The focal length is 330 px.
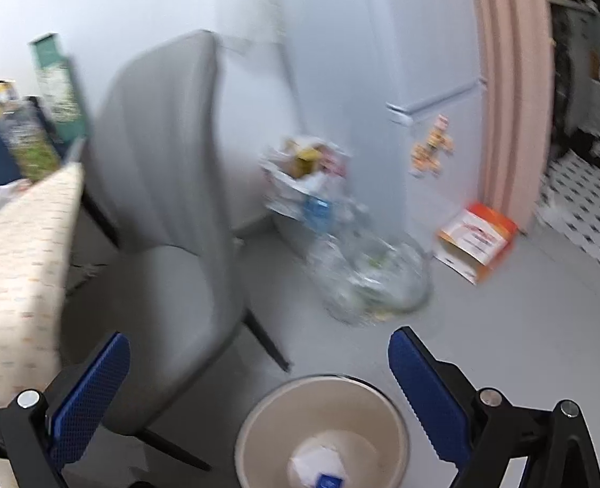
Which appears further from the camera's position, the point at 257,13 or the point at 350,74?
the point at 257,13

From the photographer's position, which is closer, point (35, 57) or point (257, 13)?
point (35, 57)

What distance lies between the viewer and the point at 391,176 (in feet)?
3.030

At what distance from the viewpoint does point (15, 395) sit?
162 millimetres

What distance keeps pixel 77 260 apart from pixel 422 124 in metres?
1.301

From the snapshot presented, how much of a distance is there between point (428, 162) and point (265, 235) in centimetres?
78.9

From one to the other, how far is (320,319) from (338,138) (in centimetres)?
60.2

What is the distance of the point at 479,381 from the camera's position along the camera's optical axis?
76.6 cm

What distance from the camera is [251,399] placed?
2.863ft

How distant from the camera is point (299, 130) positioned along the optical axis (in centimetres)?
124.3

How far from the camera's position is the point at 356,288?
3.029 ft

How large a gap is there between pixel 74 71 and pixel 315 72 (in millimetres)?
779

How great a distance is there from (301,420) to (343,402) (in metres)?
0.097

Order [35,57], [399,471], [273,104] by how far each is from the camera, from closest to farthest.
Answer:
[399,471] → [35,57] → [273,104]

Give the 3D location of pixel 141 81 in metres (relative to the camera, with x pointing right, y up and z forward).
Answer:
(-0.333, 0.354, 0.582)

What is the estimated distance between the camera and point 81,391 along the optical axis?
66 mm

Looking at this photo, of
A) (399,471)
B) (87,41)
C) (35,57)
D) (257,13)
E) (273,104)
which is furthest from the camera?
(273,104)

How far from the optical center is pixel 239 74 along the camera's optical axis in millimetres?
1025

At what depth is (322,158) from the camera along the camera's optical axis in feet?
3.666

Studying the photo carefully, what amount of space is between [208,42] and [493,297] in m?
1.069

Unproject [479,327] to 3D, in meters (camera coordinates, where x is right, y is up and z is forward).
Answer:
(0.566, -0.259, 0.889)

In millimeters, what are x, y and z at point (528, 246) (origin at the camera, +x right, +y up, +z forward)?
(911, -17, 1061)

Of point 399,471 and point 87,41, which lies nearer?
point 399,471
